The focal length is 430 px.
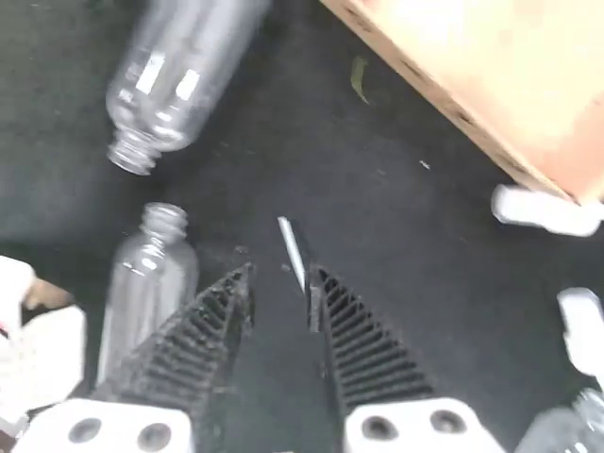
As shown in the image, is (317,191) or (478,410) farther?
(478,410)

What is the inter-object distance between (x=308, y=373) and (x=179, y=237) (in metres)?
0.115

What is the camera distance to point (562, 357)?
0.252 metres

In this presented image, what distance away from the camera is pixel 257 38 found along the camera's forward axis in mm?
211

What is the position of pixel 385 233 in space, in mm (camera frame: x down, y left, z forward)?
(7, -49, 236)

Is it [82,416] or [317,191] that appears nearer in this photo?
[82,416]

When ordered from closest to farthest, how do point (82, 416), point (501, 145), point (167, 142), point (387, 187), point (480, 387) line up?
point (82, 416), point (501, 145), point (167, 142), point (387, 187), point (480, 387)

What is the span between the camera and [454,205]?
9.05 inches

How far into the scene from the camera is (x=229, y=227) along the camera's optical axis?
0.782ft

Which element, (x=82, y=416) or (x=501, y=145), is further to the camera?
(x=501, y=145)

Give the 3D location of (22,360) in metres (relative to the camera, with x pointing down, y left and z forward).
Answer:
(0.078, 0.154, 0.240)

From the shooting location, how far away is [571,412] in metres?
0.260

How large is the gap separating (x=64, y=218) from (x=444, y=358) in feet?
0.765

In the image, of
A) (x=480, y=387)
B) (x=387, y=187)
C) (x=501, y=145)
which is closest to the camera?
(x=501, y=145)

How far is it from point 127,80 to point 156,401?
0.504 ft

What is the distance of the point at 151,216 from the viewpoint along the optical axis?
0.216 m

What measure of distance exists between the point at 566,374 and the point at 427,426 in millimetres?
234

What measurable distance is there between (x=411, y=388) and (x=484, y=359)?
195 millimetres

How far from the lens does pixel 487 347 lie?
0.252 m

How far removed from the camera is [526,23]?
7.97 inches

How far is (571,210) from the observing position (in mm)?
213

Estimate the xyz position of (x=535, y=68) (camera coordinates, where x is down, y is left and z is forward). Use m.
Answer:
(-0.074, -0.115, 0.208)

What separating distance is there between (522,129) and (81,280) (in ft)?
0.833
